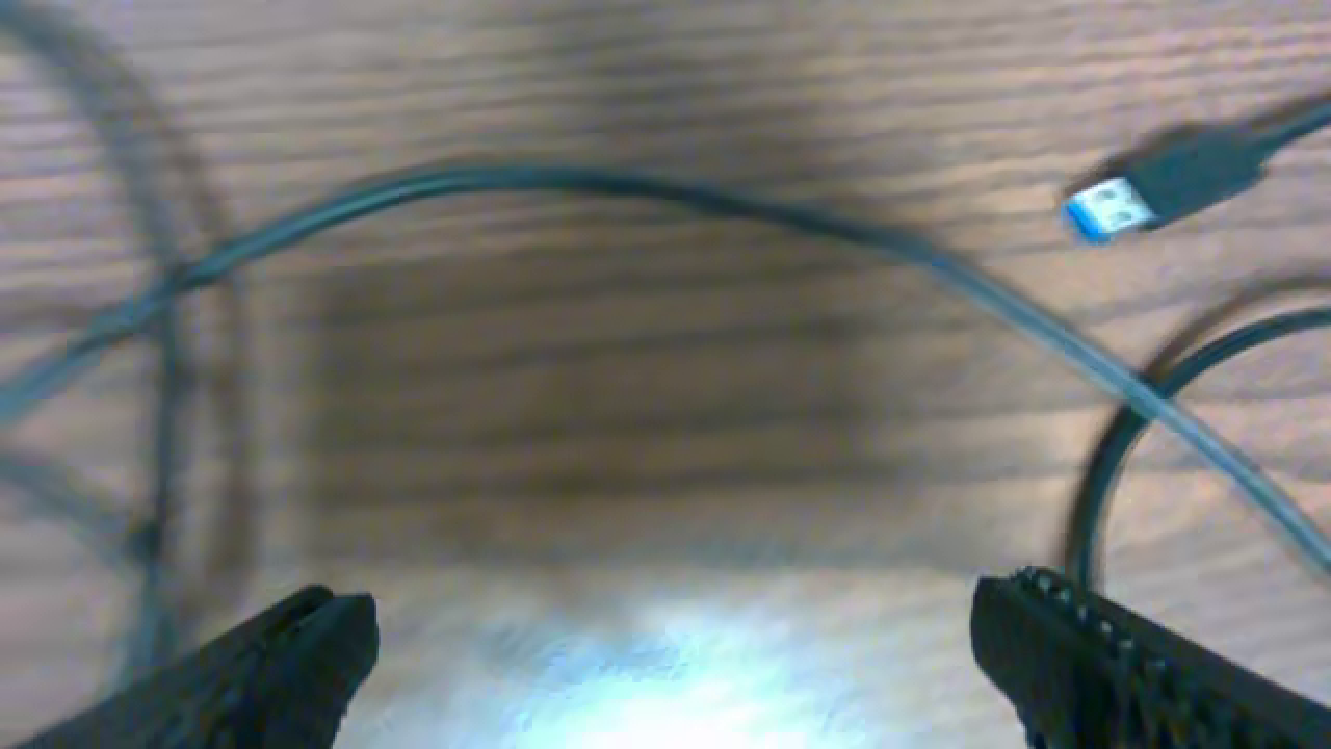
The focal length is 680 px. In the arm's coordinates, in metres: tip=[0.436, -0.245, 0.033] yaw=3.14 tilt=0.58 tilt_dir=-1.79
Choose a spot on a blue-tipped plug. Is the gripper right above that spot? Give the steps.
Blue-tipped plug: at (1126, 202)
Where the gripper would land: (641, 570)
Offset right in the picture ~ 0.103 m
Offset up in the picture ~ 0.077 m
Picture right, in the arm's axes = (cos(yaw), sin(yaw)) = (cos(3.14), sin(3.14)) = (-1.000, 0.002)
Picture up, in the arm's axes = (-sin(yaw), cos(yaw)) = (-0.002, -1.000)
Move = offset right * picture right + offset up * picture up = 0.103 * (-1.000, 0.002) + 0.077 * (-0.002, -1.000) = (-0.103, -0.077) m
Target = tip + move = (0.436, -0.245) + (-0.103, -0.077) = (0.333, -0.322) m
Length of the move = sqrt((-0.103)**2 + (-0.077)**2) = 0.129 m
Lined up (within 0.02 m)? 0.129 >= 0.02, so no
